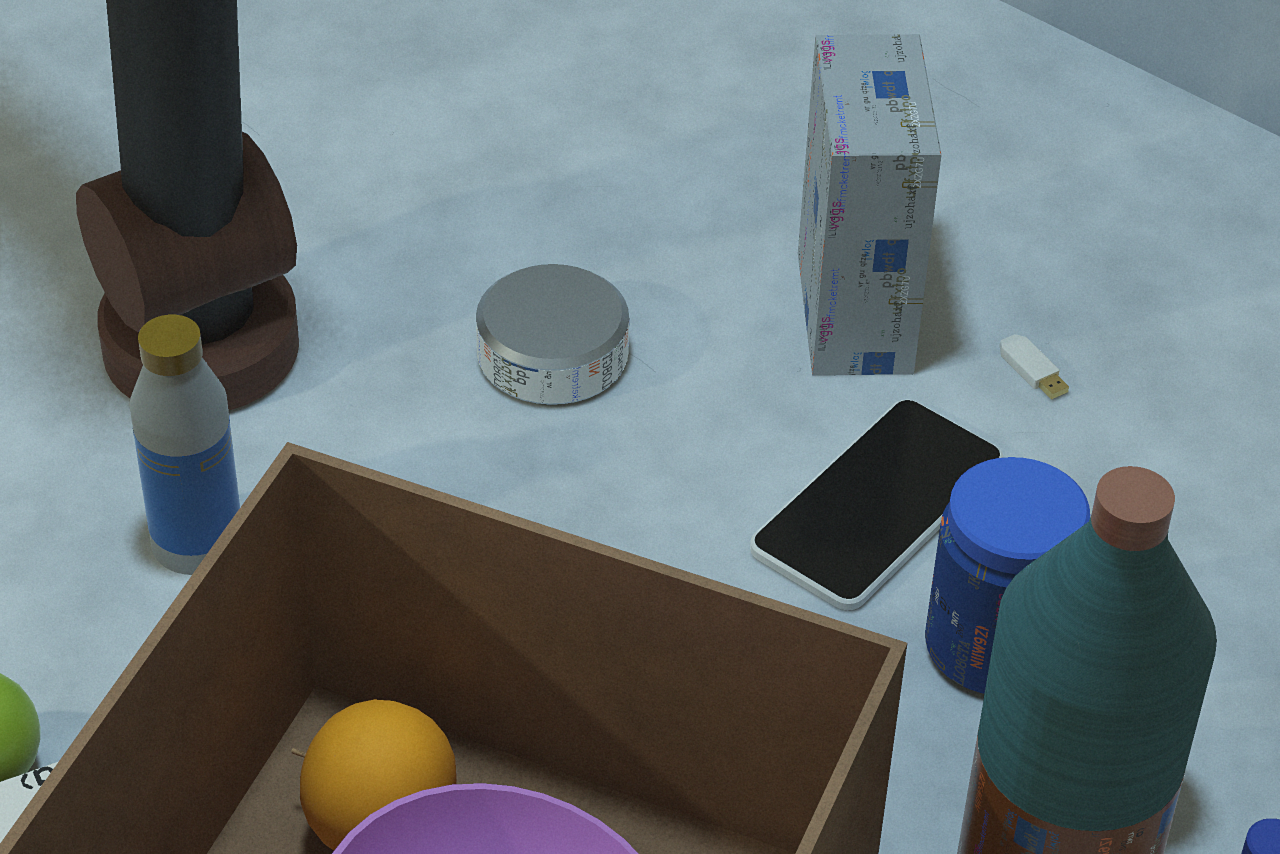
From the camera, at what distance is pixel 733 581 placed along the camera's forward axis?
1.446 metres

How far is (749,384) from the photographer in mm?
1549

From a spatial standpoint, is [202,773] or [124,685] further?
[202,773]

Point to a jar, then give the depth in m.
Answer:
(990,552), 1.323 m

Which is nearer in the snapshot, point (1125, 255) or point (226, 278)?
point (226, 278)

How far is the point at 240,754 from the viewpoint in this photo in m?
1.317

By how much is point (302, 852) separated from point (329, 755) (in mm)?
71

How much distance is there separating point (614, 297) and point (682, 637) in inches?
13.56

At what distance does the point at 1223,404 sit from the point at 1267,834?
0.357 m

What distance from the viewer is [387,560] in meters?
1.294

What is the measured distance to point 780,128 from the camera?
1.707 meters

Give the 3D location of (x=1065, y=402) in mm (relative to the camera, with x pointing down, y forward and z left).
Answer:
(-14, 1544, -236)

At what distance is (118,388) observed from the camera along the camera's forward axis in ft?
5.018

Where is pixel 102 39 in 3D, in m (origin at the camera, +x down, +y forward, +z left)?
(-0.245, 1.756, 0.340)

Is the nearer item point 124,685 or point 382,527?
point 124,685

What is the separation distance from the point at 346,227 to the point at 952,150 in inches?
14.65

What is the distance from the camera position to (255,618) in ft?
4.215

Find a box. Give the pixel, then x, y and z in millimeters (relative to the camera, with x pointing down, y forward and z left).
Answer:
(867, 203), at (-118, 1465, -120)

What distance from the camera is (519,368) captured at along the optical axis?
1514 mm
